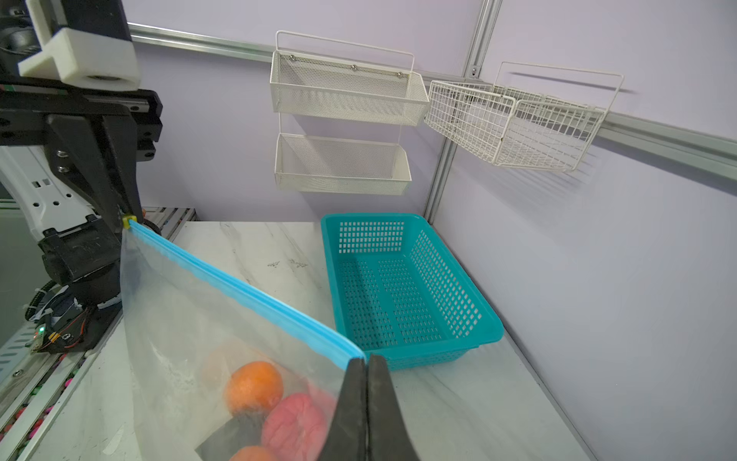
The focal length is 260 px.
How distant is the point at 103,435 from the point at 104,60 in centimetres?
41.2

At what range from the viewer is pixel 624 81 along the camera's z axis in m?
0.36

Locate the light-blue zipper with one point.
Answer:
[239,291]

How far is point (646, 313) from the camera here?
13.21 inches

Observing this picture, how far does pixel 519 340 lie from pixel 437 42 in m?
0.66

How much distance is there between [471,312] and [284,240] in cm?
46.9

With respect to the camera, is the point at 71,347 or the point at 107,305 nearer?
the point at 71,347

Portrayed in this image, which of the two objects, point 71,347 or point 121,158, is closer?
point 121,158

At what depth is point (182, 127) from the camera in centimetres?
64.0

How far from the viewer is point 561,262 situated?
0.45 meters

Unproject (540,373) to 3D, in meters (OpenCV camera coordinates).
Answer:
(0.327, 0.262, 0.476)

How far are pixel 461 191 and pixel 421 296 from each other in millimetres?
315

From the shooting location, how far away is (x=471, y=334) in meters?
0.45

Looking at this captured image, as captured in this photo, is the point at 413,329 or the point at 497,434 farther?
the point at 413,329

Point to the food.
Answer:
(253, 387)

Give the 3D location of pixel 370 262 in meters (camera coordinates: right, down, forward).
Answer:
(0.016, 0.094, 0.647)

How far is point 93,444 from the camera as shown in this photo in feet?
1.02

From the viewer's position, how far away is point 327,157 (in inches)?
27.35

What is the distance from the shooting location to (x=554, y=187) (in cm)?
46.3

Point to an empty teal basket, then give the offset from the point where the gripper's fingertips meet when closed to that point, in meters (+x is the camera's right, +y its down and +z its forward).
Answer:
[398, 279], offset (0.083, 0.077, 0.519)
